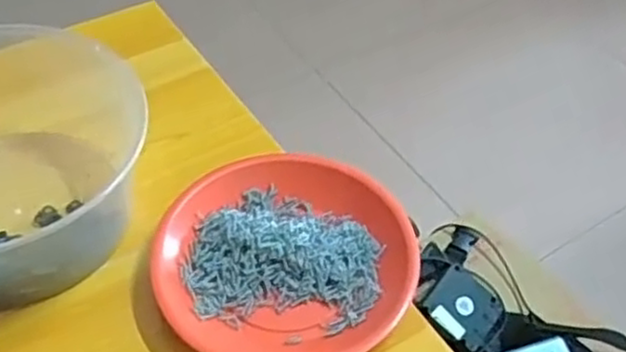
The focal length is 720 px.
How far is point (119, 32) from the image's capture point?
76.4 cm

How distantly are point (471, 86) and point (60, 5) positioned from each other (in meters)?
1.13

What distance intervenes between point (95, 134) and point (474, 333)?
45.2cm

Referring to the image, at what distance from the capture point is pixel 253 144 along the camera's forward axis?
0.67 metres

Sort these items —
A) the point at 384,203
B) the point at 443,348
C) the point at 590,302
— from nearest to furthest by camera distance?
the point at 443,348
the point at 384,203
the point at 590,302

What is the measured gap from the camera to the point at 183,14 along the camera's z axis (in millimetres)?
2081

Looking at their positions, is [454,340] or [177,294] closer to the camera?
[177,294]

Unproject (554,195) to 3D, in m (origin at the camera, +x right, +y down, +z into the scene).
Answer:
(0.561, 0.045, 1.660)

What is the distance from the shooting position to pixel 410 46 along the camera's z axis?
6.056 ft

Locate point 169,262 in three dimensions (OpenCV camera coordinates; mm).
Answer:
(-107, 64, 543)

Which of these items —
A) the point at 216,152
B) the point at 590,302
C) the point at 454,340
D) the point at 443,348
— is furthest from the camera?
the point at 590,302

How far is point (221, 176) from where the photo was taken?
1.949 feet

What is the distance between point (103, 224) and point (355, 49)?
142.0 centimetres

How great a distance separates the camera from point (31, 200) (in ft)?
1.99

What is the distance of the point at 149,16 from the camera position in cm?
77.6

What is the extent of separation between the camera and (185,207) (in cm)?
57.2

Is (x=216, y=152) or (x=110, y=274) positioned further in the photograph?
(x=216, y=152)

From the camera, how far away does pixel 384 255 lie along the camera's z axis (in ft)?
1.84

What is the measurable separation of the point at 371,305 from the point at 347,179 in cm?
10.9

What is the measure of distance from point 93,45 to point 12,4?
5.043ft

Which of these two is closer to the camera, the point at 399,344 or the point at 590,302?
the point at 399,344

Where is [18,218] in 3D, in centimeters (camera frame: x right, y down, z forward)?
(-24.0, 3.5, 59.7)

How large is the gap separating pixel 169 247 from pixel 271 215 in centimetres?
8.3
